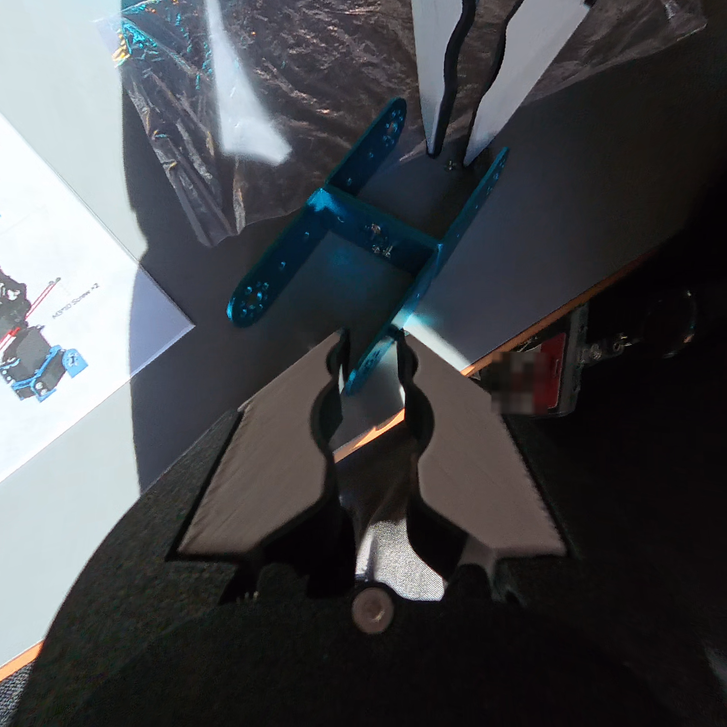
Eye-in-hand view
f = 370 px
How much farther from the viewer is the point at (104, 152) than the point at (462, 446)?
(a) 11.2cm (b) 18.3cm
a
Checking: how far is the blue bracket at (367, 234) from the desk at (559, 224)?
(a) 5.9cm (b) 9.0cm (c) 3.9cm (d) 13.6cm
b
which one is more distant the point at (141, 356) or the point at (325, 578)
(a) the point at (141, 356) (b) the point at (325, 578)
a
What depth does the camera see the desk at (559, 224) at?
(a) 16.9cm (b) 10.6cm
a
